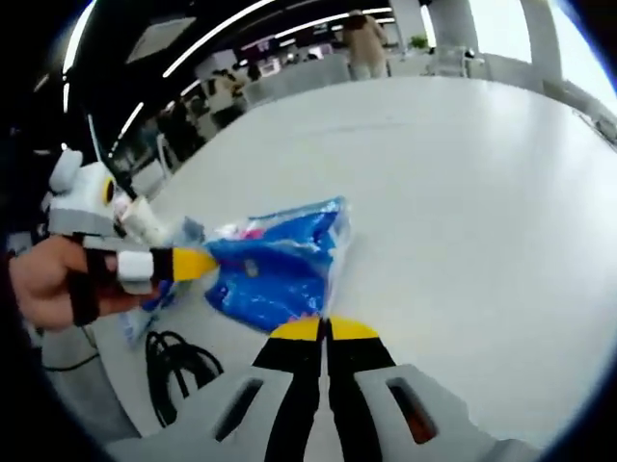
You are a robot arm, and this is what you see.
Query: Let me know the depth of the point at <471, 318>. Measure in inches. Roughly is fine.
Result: About 4 in from the camera.
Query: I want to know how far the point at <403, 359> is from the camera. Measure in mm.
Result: The camera is 98 mm from the point at <403, 359>.
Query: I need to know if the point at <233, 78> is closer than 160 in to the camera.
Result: yes
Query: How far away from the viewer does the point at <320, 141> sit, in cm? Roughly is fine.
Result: It's roughly 34 cm from the lens.
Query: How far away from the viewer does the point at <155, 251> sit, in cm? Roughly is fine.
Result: Approximately 12 cm.
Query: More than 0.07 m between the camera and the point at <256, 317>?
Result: yes
